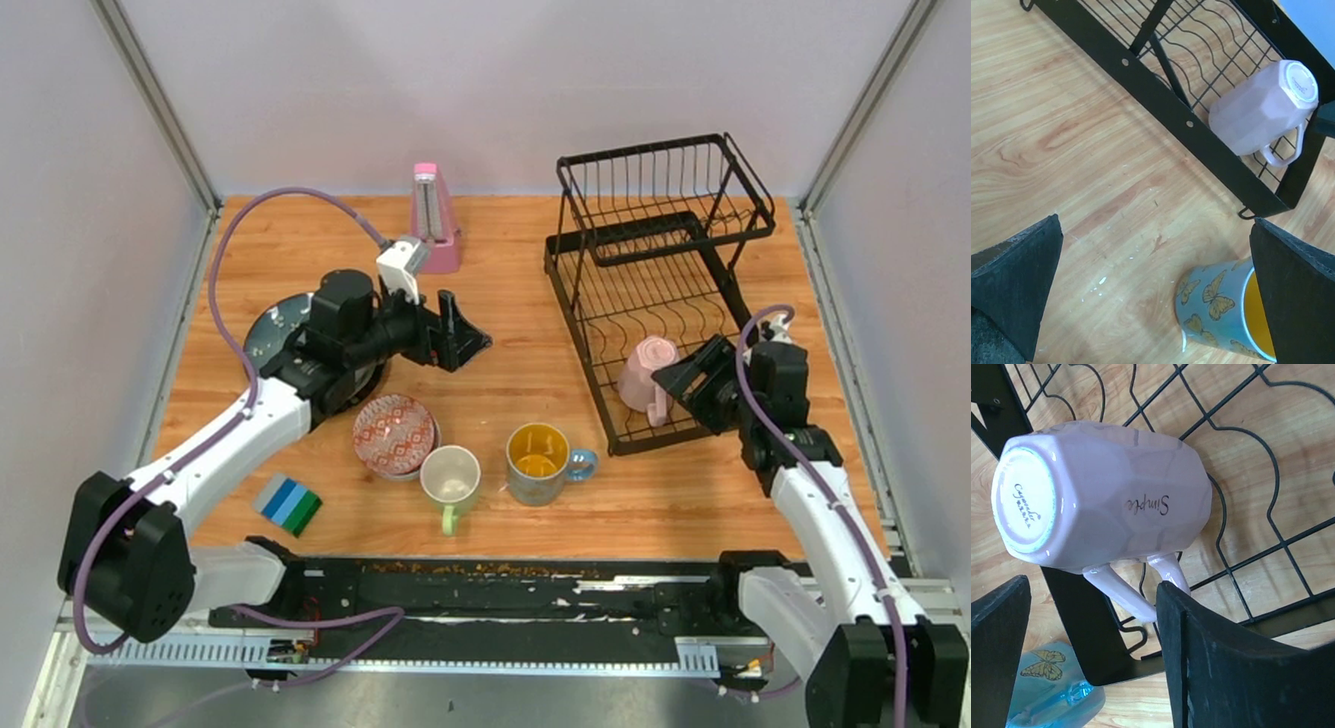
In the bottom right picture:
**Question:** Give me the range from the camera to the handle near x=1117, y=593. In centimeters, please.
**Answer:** 17.1 centimeters

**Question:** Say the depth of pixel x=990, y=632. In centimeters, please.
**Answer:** 9.2 centimeters

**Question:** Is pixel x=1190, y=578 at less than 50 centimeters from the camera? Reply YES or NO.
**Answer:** YES

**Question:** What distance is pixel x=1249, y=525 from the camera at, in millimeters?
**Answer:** 225 millimeters

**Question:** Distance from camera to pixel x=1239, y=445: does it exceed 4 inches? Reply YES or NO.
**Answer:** YES

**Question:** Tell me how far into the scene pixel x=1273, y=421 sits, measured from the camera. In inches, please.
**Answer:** 8.3 inches

